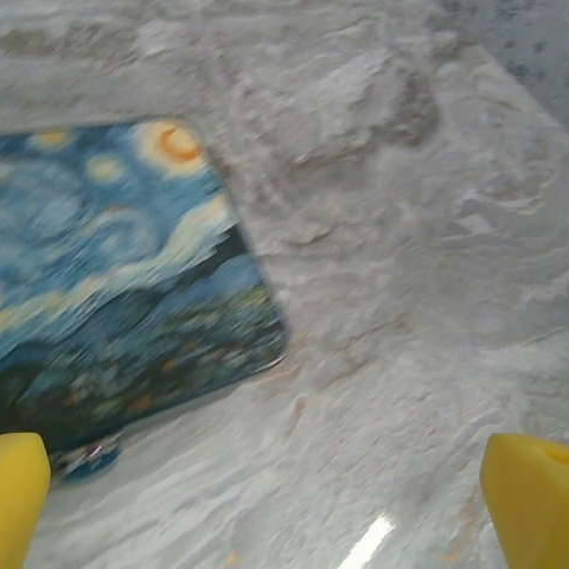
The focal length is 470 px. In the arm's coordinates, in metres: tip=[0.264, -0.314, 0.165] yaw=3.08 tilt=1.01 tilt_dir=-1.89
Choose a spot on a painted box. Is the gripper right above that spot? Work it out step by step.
Painted box: at (68, 285)
Spot straight below the gripper: (138, 504)
Error right in the image: about -0.046 m
Error up in the image: about 0.067 m
Image right, in the arm's axes = (cos(yaw), sin(yaw)) = (cos(3.08), sin(3.08)) = (-0.998, 0.062)
Image up, in the arm's axes = (-sin(yaw), cos(yaw)) = (-0.062, -0.998)
Move = error right * image right + error up * image up = -0.046 * (-0.998, 0.062) + 0.067 * (-0.062, -0.998) = (0.042, -0.070) m
Target = tip + move = (0.264, -0.314) + (0.042, -0.070) = (0.306, -0.384) m
Distance to move = sqrt(0.042^2 + (-0.070)^2) = 0.082 m
Lined up (within 0.02 m)? 0.082 >= 0.02, so no
